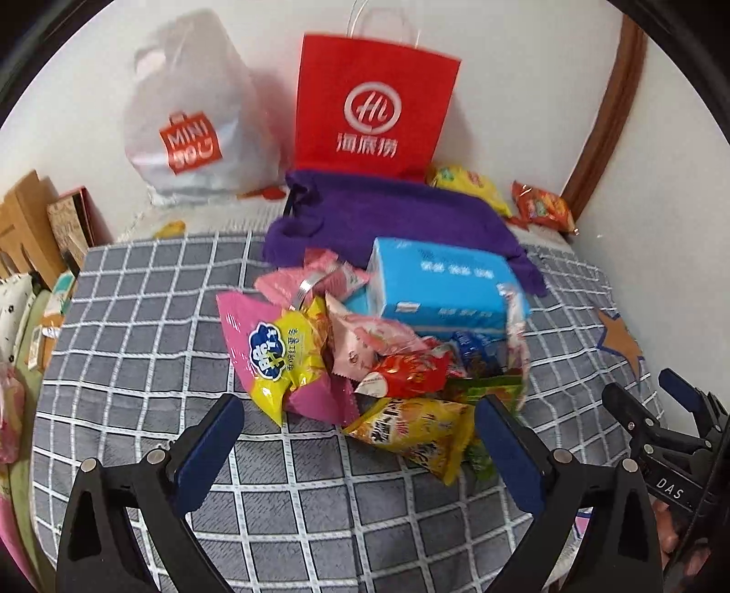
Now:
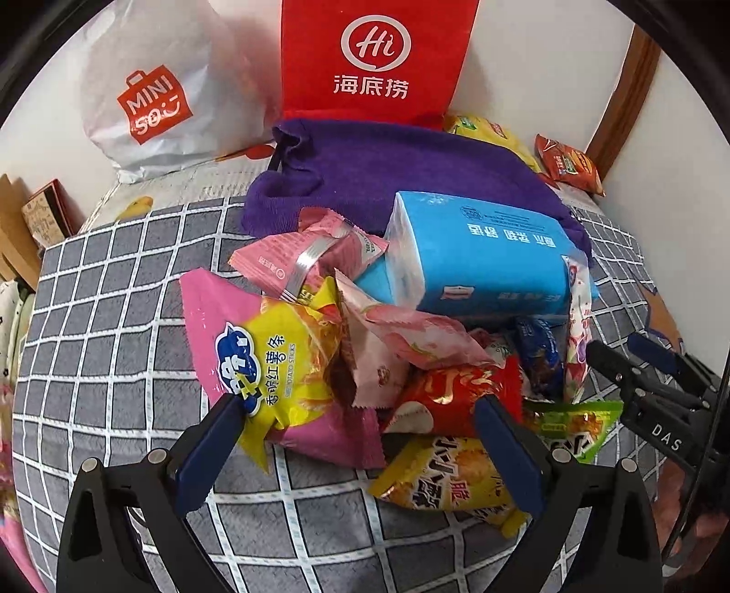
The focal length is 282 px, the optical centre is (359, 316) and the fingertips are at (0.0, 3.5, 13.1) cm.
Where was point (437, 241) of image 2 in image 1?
[396, 275]
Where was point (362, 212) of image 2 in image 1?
[353, 251]
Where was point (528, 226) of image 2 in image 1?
[471, 263]
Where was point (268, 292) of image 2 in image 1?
[283, 304]
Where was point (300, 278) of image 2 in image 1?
[301, 297]
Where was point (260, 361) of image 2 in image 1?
[284, 342]
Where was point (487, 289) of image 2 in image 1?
[430, 306]
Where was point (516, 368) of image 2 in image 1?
[452, 361]
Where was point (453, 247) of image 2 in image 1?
[407, 278]
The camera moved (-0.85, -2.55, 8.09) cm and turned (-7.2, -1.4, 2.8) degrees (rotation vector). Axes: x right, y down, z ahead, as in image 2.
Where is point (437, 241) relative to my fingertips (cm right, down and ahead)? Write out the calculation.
In image 1: (396, 275)
Lens distortion: too large to triangulate
Depth by eye ≈ 15.3 cm
Right of the camera ≈ 4.4 cm
Down from the camera ≈ -4.3 cm
From the fingertips = (right, down, depth) − fingertips = (4.4, -4.3, 15.3) − (0.0, 3.5, 13.1) = (4.4, -7.8, 2.2) cm
Between the fingers? no
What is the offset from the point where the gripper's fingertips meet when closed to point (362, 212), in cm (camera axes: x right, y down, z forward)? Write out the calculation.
In image 1: (353, 251)
Lens distortion: small
Without the rotation = (353, 251) rotated by (7.2, 1.4, -2.8) degrees = (356, 213)
Disparity in x = 356 − 362 = -6 px, too small to triangulate
Depth by eye ≈ 20.2 cm
Right of the camera ≈ 0.2 cm
Down from the camera ≈ -7.8 cm
From the fingertips = (right, down, depth) − fingertips = (0.2, -7.8, 20.2) − (0.0, 3.5, 13.1) = (0.2, -11.3, 7.1) cm
Between the fingers? no
